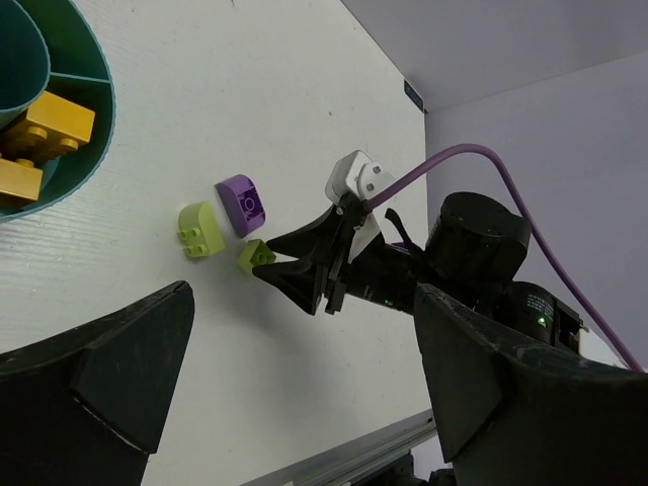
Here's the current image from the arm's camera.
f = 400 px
Depth to the spot at 147,83, please. I need it in m. Roughly is fine.
roughly 0.36 meters
What's the camera's distance to the metal rail? I need it in m. Roughly is fine.
roughly 0.55 meters
